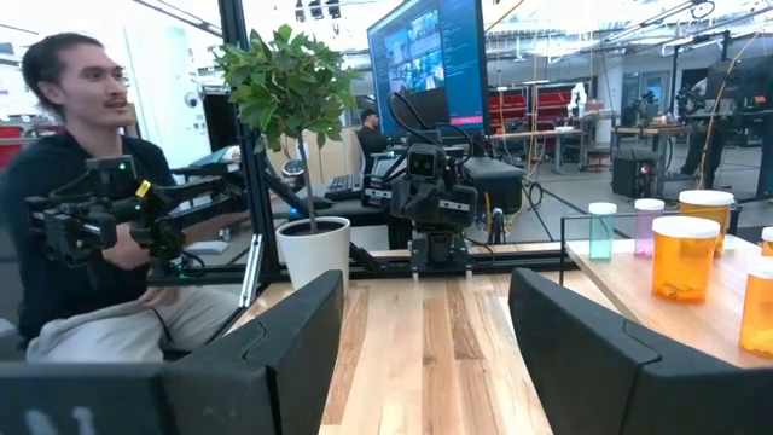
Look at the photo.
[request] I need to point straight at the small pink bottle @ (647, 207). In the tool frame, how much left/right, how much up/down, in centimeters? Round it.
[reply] right by 27 cm, down by 8 cm
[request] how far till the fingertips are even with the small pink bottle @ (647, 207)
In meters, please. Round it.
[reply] 0.30 m
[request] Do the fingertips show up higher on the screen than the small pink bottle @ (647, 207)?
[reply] no
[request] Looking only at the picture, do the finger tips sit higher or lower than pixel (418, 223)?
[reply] lower
